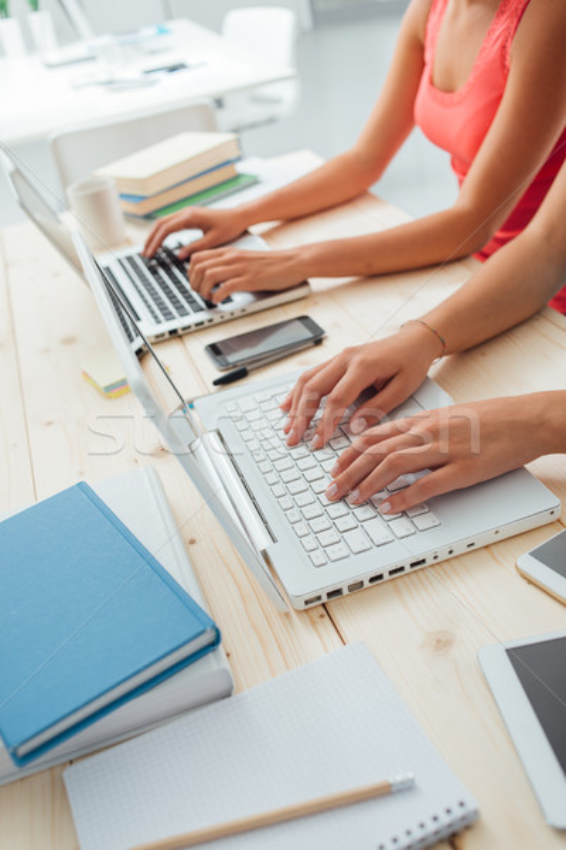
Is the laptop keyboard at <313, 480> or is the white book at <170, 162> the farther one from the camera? The white book sits farther back.
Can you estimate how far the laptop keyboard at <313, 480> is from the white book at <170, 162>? Close to 0.79 m.
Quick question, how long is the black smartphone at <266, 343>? close to 0.13 m
